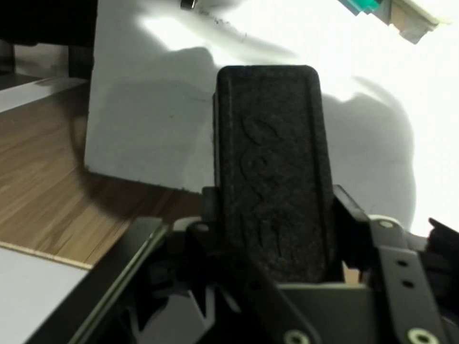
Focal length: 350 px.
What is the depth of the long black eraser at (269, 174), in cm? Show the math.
True size: about 5.1 cm
Endpoints: (215, 180), (329, 169)
Size in the image = sqrt((329 - 215)^2 + (180 - 169)^2) = 115 px
Depth = focal length * true size / size in the image = 350 * 5.1 / 115 = 15.5 cm
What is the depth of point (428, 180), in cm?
24.1
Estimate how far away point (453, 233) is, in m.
0.115
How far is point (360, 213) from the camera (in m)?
0.135
